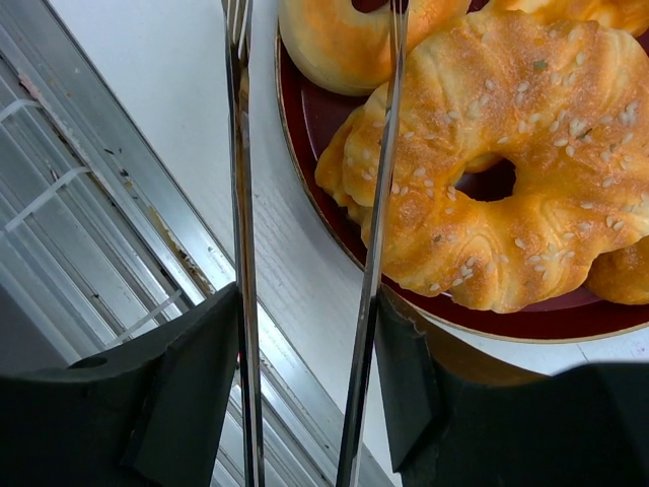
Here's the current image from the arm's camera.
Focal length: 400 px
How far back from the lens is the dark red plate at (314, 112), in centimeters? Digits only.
22.8
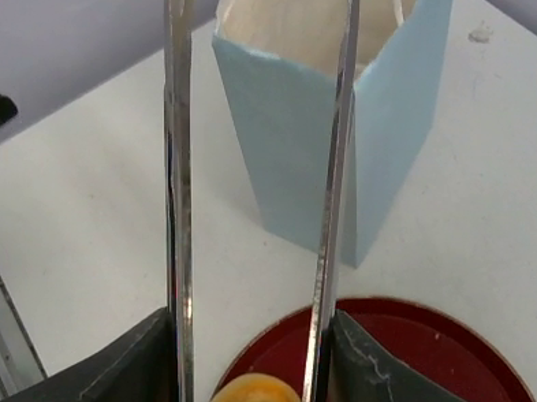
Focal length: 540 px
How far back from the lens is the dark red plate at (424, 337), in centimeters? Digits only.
51.4
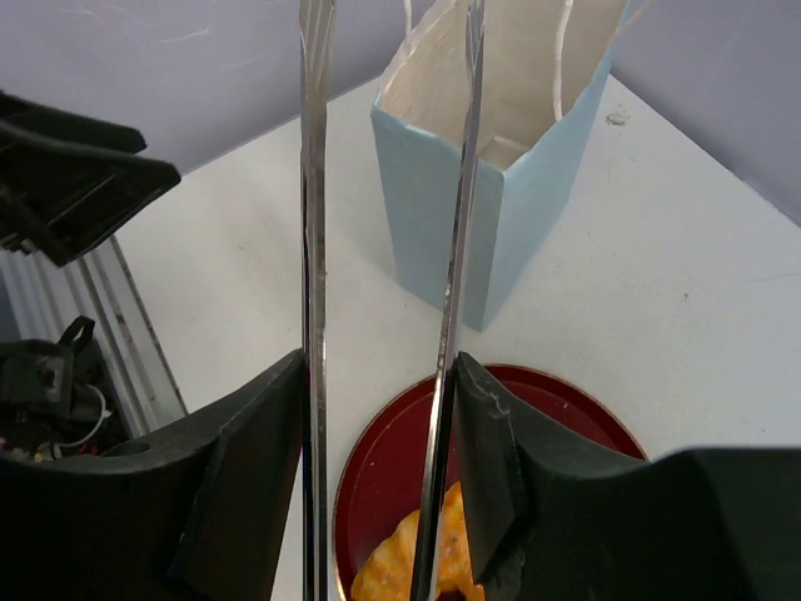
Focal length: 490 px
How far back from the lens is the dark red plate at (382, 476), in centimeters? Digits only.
48.3
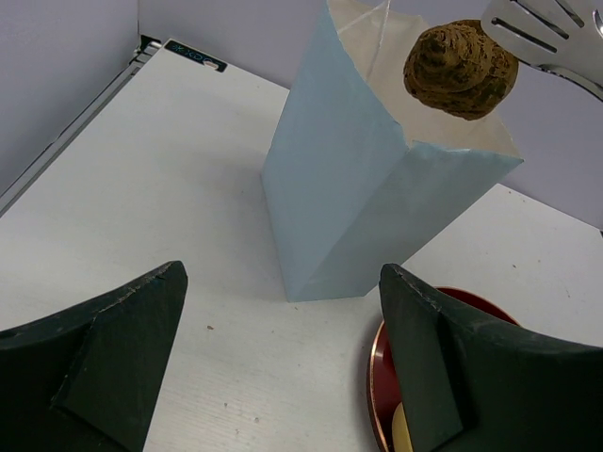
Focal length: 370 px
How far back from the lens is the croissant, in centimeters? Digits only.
21.8
